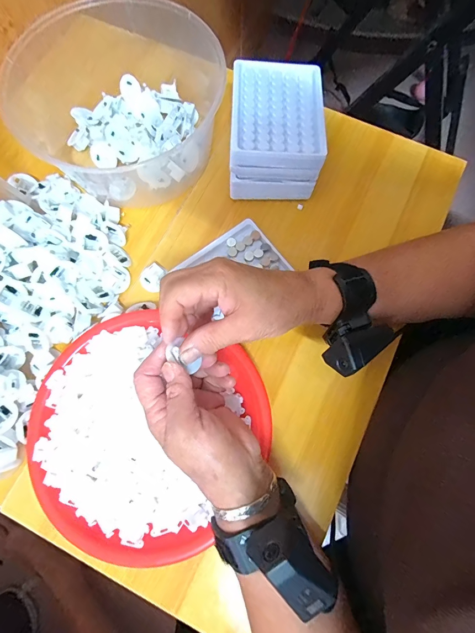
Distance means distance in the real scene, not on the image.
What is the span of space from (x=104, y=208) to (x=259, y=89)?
0.724 feet

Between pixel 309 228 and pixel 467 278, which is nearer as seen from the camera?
pixel 467 278

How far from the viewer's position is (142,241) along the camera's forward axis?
0.387m

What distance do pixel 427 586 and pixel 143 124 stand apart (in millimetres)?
521

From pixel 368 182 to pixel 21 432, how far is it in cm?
48.1

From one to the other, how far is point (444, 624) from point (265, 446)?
0.164 m

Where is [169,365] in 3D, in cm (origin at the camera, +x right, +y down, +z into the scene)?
(-5.4, 3.9, 25.6)

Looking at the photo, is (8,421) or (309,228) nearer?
(8,421)

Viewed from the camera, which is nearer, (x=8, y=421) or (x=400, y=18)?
(x=8, y=421)

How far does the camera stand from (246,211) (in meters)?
0.395

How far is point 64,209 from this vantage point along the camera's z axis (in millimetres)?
379

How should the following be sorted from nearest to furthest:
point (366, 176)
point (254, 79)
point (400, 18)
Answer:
point (254, 79) → point (366, 176) → point (400, 18)

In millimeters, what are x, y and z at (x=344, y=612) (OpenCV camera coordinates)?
(88, 243, 265)

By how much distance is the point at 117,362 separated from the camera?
33.0 cm

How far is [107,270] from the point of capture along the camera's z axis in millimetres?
367

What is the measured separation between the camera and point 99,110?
41.2 cm

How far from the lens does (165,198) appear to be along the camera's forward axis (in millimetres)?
397

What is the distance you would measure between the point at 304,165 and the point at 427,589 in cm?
35.8

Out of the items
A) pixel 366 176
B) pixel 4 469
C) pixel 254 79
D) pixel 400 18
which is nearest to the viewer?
pixel 4 469

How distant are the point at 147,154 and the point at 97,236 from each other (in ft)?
0.395

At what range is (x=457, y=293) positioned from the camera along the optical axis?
30.3 cm

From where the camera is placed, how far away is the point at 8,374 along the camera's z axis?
320 millimetres

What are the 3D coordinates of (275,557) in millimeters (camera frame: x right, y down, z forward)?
(22, 142, 190)
